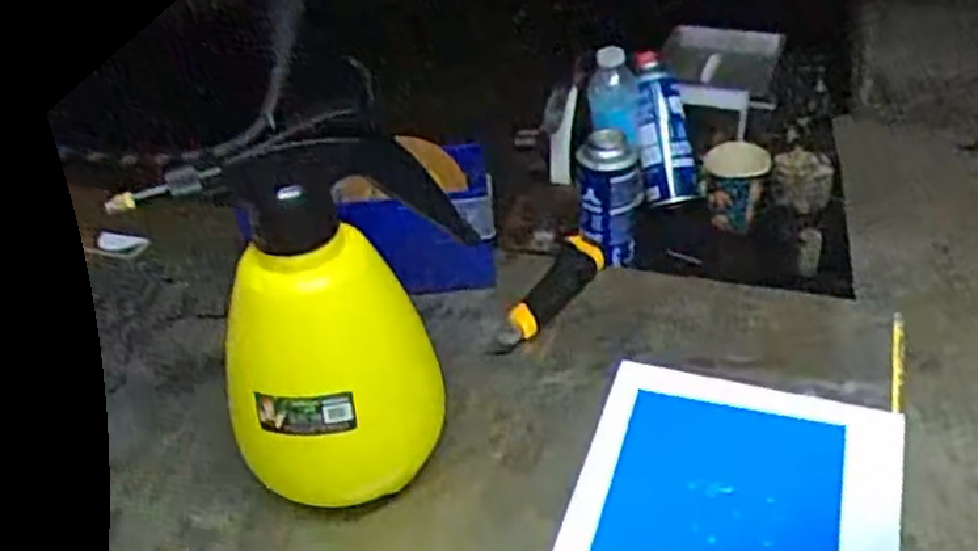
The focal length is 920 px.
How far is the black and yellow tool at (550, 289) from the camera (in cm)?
79.4
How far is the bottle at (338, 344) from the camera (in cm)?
58.3
